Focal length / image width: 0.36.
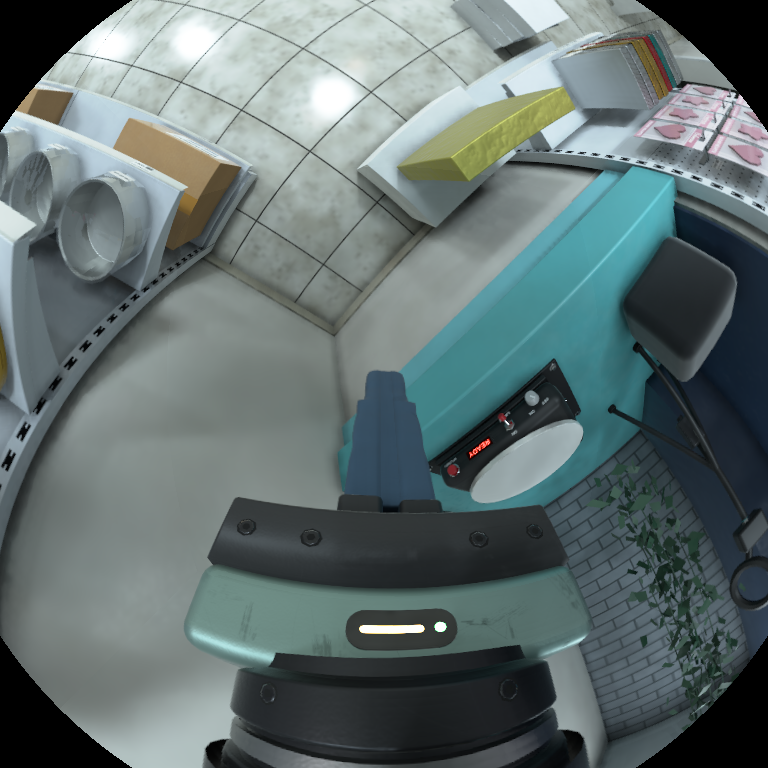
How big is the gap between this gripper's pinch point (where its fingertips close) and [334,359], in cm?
90.2

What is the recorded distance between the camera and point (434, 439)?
540mm

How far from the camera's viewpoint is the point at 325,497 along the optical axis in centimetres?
56.6

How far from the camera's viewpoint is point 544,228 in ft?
1.726

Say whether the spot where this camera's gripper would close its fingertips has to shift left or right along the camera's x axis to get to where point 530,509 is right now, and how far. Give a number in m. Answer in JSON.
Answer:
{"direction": "right", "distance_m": 0.038}

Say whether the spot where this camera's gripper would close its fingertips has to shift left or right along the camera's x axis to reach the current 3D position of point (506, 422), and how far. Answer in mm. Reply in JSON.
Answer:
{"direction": "right", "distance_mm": 227}

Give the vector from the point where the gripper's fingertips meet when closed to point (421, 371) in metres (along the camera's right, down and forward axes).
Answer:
(0.086, -0.028, 0.462)

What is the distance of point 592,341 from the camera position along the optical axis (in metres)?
0.459

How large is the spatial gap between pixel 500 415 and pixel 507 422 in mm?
21

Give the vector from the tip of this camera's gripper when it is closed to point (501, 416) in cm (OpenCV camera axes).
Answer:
(21.3, 5.9, 30.2)

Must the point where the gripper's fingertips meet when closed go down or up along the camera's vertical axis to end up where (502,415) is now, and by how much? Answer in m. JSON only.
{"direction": "down", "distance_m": 0.058}

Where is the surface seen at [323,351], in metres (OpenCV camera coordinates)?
(-0.229, -0.123, 1.026)

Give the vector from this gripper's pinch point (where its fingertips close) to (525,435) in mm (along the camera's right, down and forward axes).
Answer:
(264, 97, 297)

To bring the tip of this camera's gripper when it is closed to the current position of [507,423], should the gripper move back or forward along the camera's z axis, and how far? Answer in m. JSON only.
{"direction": "forward", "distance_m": 0.308}

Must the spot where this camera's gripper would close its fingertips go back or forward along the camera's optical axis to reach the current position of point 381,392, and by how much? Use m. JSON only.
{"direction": "back", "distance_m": 0.030}

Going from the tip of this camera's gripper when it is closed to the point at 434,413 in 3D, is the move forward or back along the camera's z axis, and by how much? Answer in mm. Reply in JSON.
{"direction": "forward", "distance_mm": 337}

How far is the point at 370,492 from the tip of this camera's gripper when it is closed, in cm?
9.6

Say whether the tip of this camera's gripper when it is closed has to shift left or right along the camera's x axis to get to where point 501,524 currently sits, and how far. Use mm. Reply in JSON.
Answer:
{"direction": "right", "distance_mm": 28}
